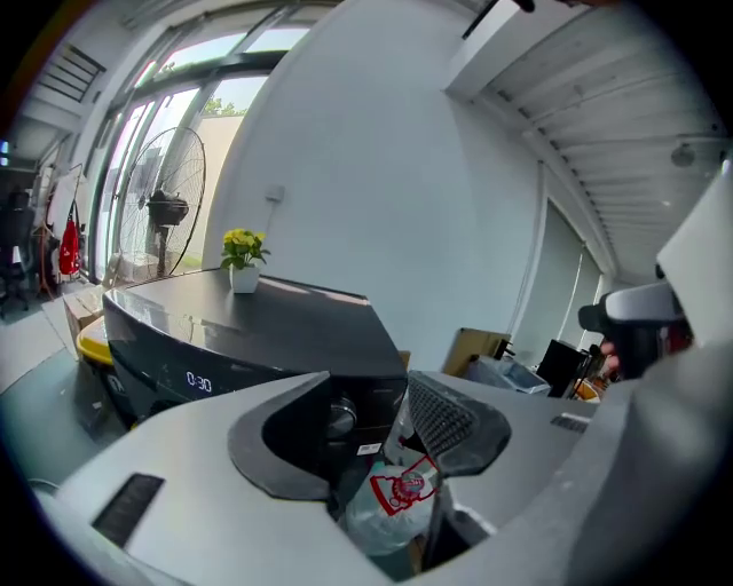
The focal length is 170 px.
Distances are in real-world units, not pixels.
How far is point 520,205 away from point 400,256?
1.197m

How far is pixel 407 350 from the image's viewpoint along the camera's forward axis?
112.4 cm

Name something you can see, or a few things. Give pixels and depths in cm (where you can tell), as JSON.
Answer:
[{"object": "lit display", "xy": [199, 381]}, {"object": "dial", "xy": [341, 419], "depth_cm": 18.6}]

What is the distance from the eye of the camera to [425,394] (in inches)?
3.25

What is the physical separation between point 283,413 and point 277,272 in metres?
0.951

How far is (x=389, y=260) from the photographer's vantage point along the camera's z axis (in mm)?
973

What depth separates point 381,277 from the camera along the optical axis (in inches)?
38.83

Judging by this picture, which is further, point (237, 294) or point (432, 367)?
point (432, 367)

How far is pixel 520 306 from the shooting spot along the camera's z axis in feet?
4.123

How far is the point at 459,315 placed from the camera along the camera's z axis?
1147mm

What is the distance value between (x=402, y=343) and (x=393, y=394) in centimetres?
92.2

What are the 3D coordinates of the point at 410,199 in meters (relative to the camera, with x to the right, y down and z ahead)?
(0.230, -0.539, 0.920)

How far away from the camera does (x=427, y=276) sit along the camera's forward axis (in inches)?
40.80

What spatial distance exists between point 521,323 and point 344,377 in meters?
2.198

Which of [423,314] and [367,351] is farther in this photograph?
[423,314]

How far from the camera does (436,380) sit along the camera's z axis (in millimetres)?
82

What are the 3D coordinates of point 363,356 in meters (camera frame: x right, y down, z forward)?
(-0.011, 0.099, 0.255)

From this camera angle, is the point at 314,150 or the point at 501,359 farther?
the point at 501,359
